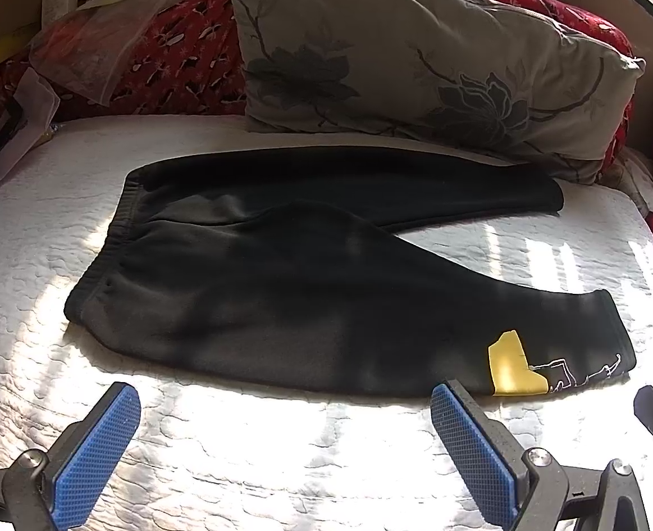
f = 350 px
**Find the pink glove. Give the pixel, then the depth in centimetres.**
I can't spot any pink glove.

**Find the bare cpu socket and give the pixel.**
I don't see any bare cpu socket in this image.

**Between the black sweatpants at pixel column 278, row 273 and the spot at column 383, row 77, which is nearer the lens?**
The black sweatpants at pixel column 278, row 273.

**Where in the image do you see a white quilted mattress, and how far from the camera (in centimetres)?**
column 302, row 482, 19.0 cm

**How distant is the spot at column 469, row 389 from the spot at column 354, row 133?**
About 39.5 cm.

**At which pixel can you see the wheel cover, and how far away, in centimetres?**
I can't see the wheel cover here.

